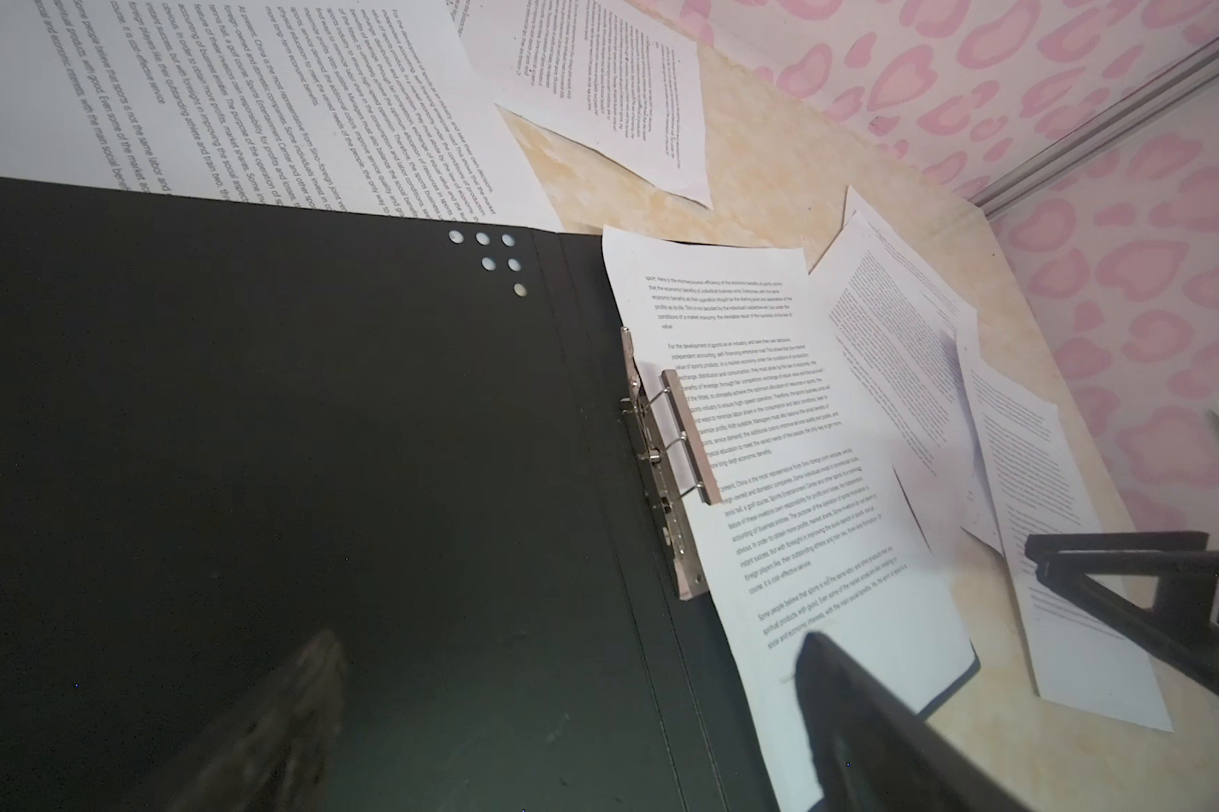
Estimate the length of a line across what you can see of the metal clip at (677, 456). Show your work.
Actual size ≈ 3.4 cm
Edge pixels: (639, 468), (704, 448)
Size in the image = √((704 − 639)² + (468 − 448)²) = 68 px
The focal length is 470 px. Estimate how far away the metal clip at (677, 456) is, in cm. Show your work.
Depth = focal length × actual size / size in the image = 470 × 3.4 / 68 = 23.5 cm
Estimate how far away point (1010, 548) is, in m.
0.386
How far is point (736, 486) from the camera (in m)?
0.272
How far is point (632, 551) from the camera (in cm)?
22.7
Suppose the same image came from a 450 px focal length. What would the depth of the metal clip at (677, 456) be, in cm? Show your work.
Depth = focal length × actual size / size in the image = 450 × 3.4 / 68 = 22.5 cm
